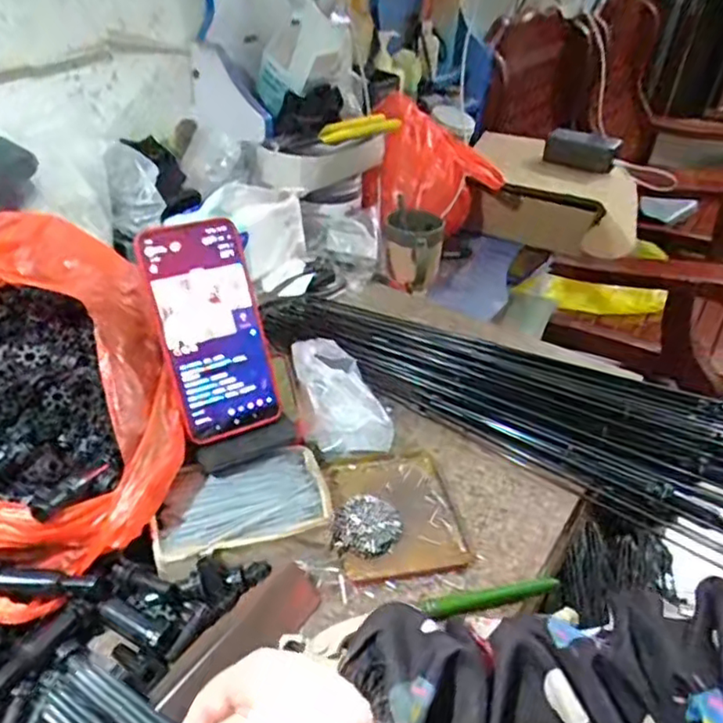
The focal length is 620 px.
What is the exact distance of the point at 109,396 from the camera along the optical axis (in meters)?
0.423

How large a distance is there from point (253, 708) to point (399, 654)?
0.301 feet

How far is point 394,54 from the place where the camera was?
1.197 meters

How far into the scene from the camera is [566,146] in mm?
1091

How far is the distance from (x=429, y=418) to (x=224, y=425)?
210 mm

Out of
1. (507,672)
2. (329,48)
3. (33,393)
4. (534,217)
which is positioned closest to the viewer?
(507,672)

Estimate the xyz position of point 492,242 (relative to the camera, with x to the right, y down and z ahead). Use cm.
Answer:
(22.4, -20.2, 105.2)

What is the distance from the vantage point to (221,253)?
476 mm

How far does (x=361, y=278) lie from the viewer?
0.825 meters

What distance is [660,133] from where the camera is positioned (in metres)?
2.188

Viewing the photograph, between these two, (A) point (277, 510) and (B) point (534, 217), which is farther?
(B) point (534, 217)

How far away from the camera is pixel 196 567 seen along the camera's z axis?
16.41 inches

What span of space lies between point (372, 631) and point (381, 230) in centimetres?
63.0

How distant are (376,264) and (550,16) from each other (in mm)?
1064

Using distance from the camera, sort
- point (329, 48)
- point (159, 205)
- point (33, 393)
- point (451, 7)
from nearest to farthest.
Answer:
point (33, 393)
point (159, 205)
point (329, 48)
point (451, 7)

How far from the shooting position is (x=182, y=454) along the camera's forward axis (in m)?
0.447

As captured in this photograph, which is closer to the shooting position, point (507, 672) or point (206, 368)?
point (507, 672)

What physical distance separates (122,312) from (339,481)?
223 mm

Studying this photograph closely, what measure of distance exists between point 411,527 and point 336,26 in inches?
27.82

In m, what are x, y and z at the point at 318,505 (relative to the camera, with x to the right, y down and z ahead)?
(-0.033, 0.110, 0.473)

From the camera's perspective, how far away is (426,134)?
96.0cm

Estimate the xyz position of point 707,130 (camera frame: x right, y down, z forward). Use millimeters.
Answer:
(1273, -850, 2266)

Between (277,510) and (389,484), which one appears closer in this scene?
(277,510)
